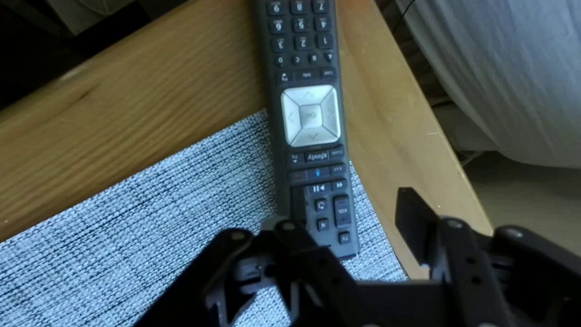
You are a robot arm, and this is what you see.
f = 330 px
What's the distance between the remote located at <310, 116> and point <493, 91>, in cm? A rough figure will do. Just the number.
44
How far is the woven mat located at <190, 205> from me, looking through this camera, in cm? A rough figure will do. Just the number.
21
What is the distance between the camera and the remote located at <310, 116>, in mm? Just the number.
196
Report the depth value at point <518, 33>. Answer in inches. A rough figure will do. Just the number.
16
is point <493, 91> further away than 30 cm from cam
yes
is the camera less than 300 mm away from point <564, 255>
yes
